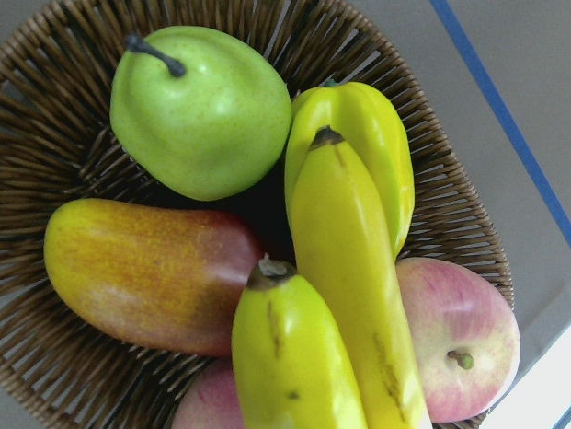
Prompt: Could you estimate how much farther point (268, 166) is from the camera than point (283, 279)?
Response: ~3.9 centimetres

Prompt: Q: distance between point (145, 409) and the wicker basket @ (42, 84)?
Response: ~15.9 centimetres

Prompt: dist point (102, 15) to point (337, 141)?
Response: ~11.0 centimetres

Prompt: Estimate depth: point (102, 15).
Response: ~17.4 centimetres

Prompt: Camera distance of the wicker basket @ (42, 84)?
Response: ~17.4 centimetres

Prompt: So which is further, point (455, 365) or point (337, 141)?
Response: point (455, 365)

